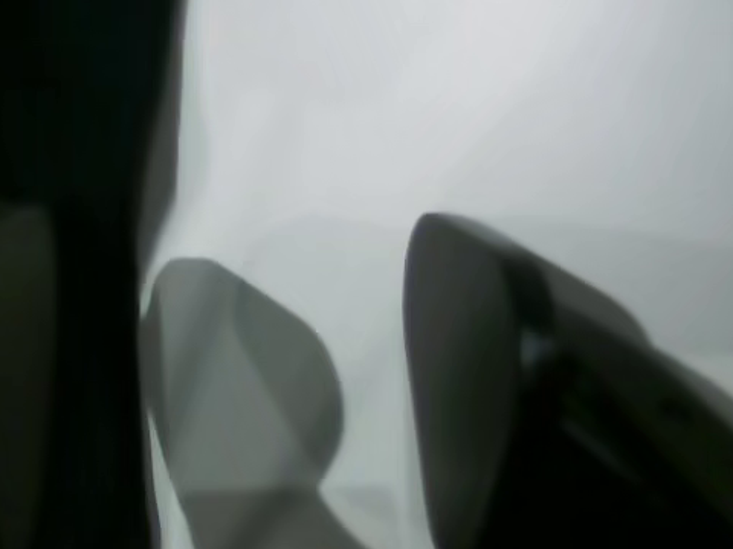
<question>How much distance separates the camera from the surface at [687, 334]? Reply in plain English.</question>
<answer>Maybe 11.0cm.</answer>
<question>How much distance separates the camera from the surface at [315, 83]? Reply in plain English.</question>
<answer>Maybe 12.2cm.</answer>
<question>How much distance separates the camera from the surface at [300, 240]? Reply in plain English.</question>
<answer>Maybe 12.5cm.</answer>
